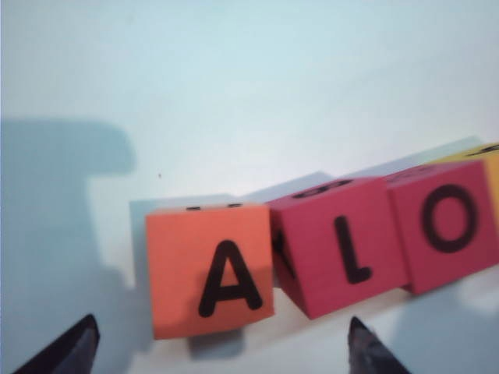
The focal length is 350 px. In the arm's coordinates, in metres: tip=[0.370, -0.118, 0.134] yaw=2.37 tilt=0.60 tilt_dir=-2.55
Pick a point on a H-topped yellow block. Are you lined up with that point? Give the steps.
H-topped yellow block: at (487, 152)
Spot straight below the gripper: (214, 287)
Offset right in the image ≈ 0.144 m
Offset up in the image ≈ 0.069 m
Image right, in the arm's axes = (cos(yaw), sin(yaw)) = (cos(2.37), sin(2.37)) = (-0.717, 0.697)
Image up, in the arm's axes = (-sin(yaw), cos(yaw)) = (-0.697, -0.717)
Move = offset right × image right + offset up × image up = 0.144 × (-0.717, 0.697) + 0.069 × (-0.697, -0.717) = (-0.151, 0.051) m
Target = tip + move = (0.370, -0.118) + (-0.151, 0.051) = (0.219, -0.067) m
Distance to move = √((-0.151)² + 0.051²) = 0.159 m
Lined up (within 0.02 m)? 0.159 ≥ 0.02, so no
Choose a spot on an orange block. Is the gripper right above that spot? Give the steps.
Orange block: at (210, 252)
Spot straight below the gripper: (214, 287)
Offset right in the image ≈ -0.002 m
Offset up in the image ≈ 0.015 m
Image right, in the arm's axes = (cos(yaw), sin(yaw)) = (cos(2.37), sin(2.37)) = (-0.717, 0.697)
Image up, in the arm's axes = (-sin(yaw), cos(yaw)) = (-0.697, -0.717)
Move = offset right × image right + offset up × image up = -0.002 × (-0.717, 0.697) + 0.015 × (-0.697, -0.717) = (-0.009, -0.012) m
Target = tip + move = (0.370, -0.118) + (-0.009, -0.012) = (0.361, -0.130) m
Distance to move = √((-0.009)² + (-0.012)²) = 0.015 m
Lined up (within 0.02 m)? 0.015 < 0.02, so yes
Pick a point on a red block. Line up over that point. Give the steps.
Red block: at (337, 252)
Spot straight below the gripper: (214, 287)
Offset right in the image ≈ 0.053 m
Offset up in the image ≈ 0.016 m
Image right, in the arm's axes = (cos(yaw), sin(yaw)) = (cos(2.37), sin(2.37)) = (-0.717, 0.697)
Image up, in the arm's axes = (-sin(yaw), cos(yaw)) = (-0.697, -0.717)
Move = offset right × image right + offset up × image up = 0.053 × (-0.717, 0.697) + 0.016 × (-0.697, -0.717) = (-0.049, 0.025) m
Target = tip + move = (0.370, -0.118) + (-0.049, 0.025) = (0.321, -0.093) m
Distance to move = √((-0.049)² + 0.025²) = 0.055 m
Lined up before moving (within 0.02 m)? 0.055 ≥ 0.02, so no
